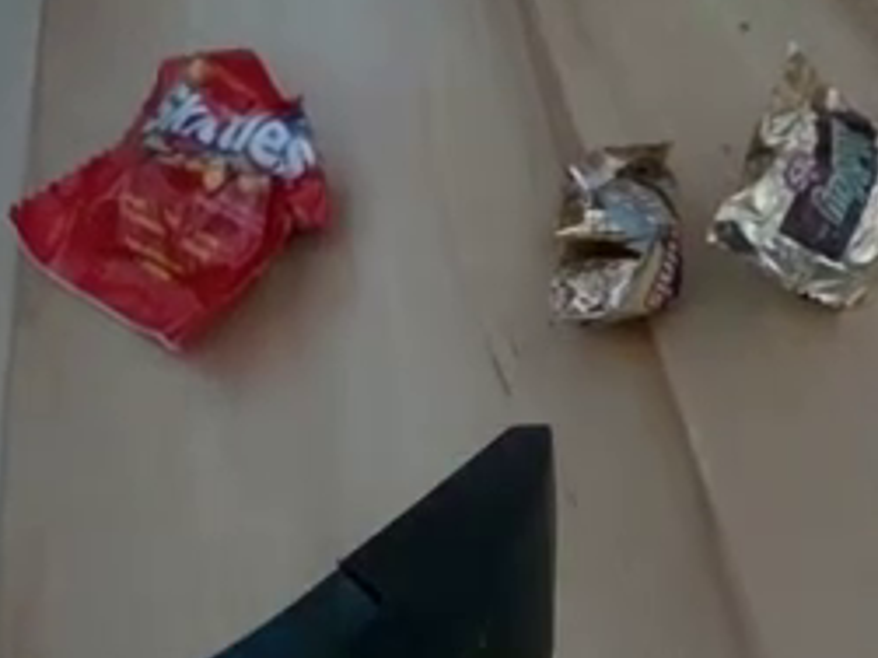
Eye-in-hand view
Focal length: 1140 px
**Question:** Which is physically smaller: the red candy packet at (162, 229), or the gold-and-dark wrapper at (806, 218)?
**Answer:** gold-and-dark wrapper

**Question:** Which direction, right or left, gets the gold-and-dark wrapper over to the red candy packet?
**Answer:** left

